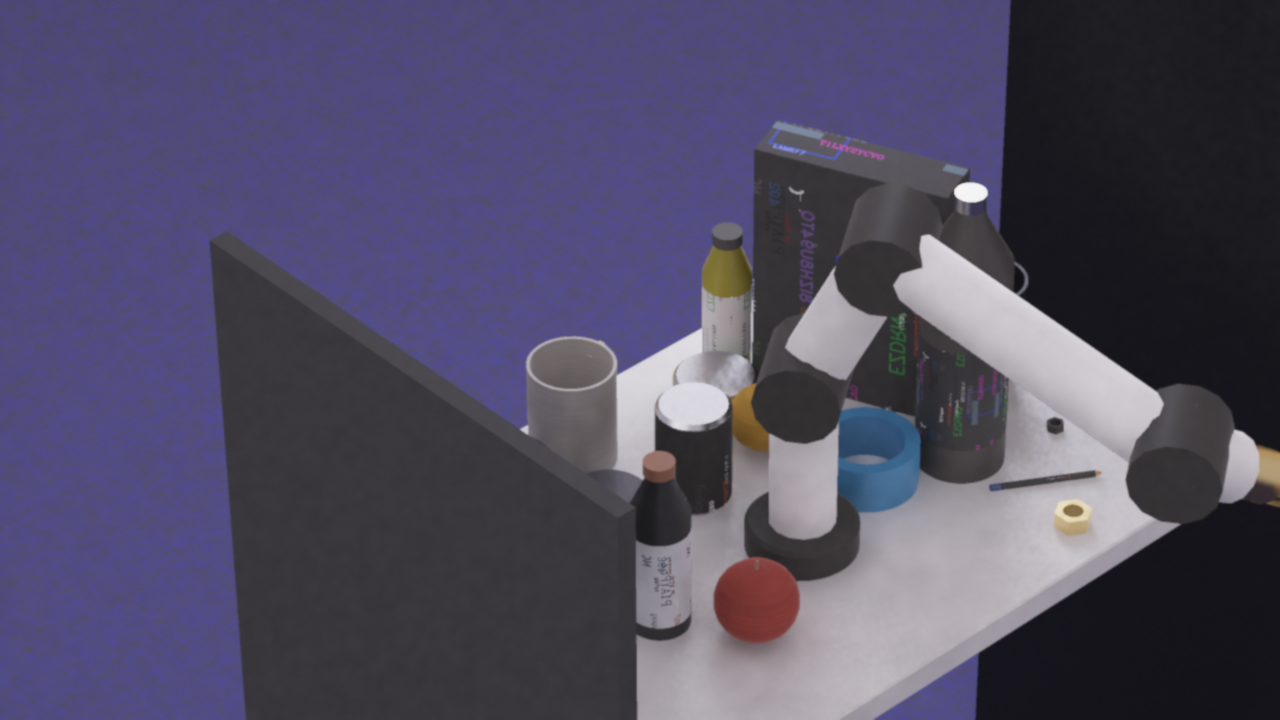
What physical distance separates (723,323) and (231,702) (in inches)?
45.88

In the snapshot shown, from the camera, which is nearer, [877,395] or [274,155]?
[877,395]

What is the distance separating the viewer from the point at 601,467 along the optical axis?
446.4 cm

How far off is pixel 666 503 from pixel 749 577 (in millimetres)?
111

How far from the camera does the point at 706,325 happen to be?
4581mm

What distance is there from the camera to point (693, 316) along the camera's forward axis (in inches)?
240.05

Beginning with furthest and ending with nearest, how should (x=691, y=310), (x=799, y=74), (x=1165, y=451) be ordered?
(x=799, y=74), (x=691, y=310), (x=1165, y=451)

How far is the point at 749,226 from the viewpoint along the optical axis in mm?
6261

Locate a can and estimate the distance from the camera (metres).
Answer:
[698,442], 4.364 metres

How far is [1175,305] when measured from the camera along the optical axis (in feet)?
15.761

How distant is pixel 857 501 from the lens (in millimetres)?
4417

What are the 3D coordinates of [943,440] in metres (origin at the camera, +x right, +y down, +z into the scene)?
(0.291, 0.077, 4.433)

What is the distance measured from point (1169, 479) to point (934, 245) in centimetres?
32.0

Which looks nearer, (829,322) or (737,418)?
(829,322)

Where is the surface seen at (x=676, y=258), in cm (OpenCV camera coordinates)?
(4.9, -13.6, 620.3)

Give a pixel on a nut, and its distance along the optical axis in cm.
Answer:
(1072,517), 438.9 cm

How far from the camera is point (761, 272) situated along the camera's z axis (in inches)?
178.13

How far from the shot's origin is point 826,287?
4.186m

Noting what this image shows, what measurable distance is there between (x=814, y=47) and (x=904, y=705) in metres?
1.429
